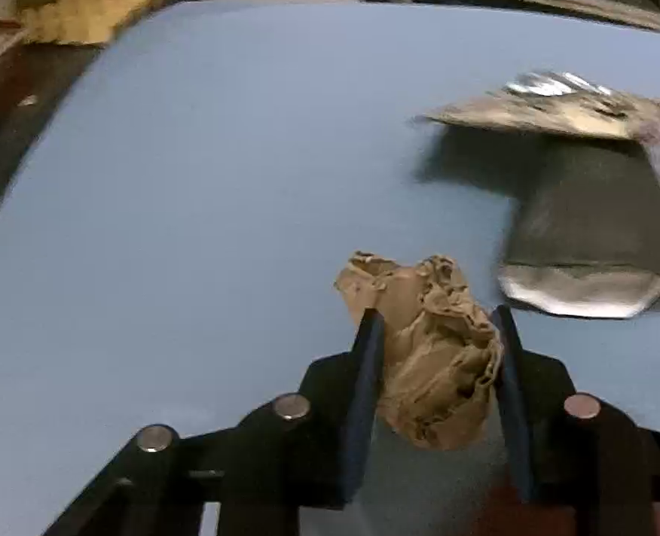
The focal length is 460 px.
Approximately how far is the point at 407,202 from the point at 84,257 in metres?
0.163

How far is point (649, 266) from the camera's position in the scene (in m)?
0.137

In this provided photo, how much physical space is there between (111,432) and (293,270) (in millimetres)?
103

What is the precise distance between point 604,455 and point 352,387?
4.8cm

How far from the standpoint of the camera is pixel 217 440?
0.081m

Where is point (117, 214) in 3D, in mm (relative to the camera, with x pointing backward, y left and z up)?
(-224, 112, 24)

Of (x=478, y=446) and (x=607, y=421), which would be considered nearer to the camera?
(x=607, y=421)

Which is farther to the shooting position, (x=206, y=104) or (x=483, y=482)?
(x=206, y=104)

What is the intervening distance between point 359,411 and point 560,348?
114 millimetres

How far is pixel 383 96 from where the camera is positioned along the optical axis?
26.2 centimetres

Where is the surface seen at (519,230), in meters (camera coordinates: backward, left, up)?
(-0.159, -0.069, 0.013)

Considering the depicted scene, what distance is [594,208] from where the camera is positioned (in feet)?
0.486

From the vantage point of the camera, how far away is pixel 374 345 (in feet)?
0.345

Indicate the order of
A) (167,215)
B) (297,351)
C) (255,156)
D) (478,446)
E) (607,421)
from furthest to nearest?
(255,156) → (167,215) → (297,351) → (478,446) → (607,421)

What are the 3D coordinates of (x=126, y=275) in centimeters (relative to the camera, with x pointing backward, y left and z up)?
(-20.1, 9.5, -0.6)

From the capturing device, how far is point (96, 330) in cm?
18.5

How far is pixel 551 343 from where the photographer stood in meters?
0.165

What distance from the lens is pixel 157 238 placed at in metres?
0.212

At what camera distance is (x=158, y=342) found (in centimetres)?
18.1

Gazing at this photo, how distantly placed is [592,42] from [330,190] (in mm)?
261

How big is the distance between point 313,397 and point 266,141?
18.6 centimetres

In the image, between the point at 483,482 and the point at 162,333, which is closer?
the point at 483,482

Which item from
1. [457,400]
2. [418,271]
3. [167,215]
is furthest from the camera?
[167,215]
